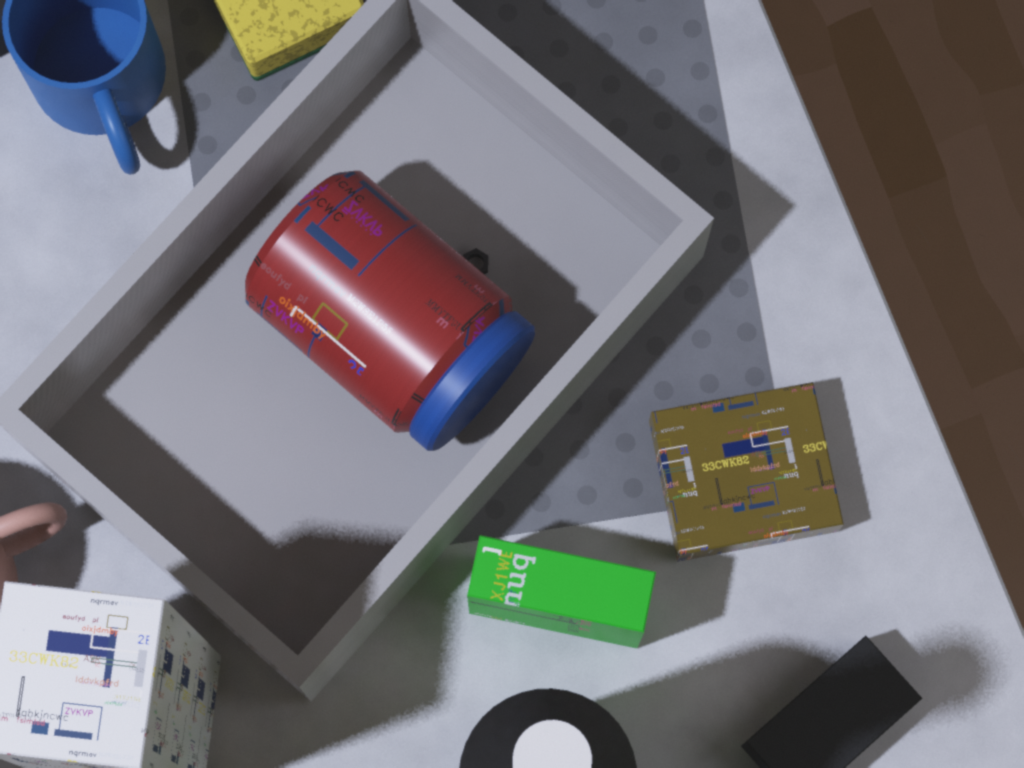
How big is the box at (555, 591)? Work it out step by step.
Real size ≈ 8.4 cm
Edge pixels: (472, 574), (647, 610)
Size in the image = √((647 − 472)² + (610 − 574)²) = 179 px
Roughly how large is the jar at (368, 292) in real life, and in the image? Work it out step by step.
Real size ≈ 13.7 cm
Edge pixels: (283, 219), (491, 398)
Size in the image = √((491 − 283)² + (398 − 219)²) = 274 px
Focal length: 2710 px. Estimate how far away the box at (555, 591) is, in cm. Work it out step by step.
Distance from the camera = focal length × real size ÷ size in the image = 2710 × 8.4 ÷ 179 = 127.2 cm
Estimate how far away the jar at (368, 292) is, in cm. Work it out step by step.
Distance from the camera = focal length × real size ÷ size in the image = 2710 × 13.7 ÷ 274 = 135.5 cm
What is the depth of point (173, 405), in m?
1.365
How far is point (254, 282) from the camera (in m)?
1.308
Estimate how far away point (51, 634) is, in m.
1.117
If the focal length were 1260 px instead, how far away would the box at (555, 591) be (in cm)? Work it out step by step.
Distance from the camera = focal length × real size ÷ size in the image = 1260 × 8.4 ÷ 179 = 59.1 cm
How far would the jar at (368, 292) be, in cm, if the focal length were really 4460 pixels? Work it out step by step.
Distance from the camera = focal length × real size ÷ size in the image = 4460 × 13.7 ÷ 274 = 223.0 cm
